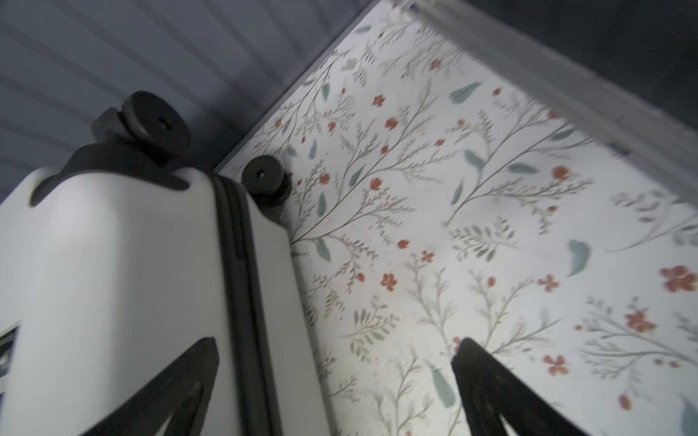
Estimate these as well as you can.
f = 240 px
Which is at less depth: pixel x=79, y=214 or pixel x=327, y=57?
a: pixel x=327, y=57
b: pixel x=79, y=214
b
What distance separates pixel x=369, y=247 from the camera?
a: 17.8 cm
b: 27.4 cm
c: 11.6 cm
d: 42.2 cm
b
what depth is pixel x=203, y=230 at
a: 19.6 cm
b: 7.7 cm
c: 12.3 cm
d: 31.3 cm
a
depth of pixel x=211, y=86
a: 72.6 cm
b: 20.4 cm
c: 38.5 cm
c
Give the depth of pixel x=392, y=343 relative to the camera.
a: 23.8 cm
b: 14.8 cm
a
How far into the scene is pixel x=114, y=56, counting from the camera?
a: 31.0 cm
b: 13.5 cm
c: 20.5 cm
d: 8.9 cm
a
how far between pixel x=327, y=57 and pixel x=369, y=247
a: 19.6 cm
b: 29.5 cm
b
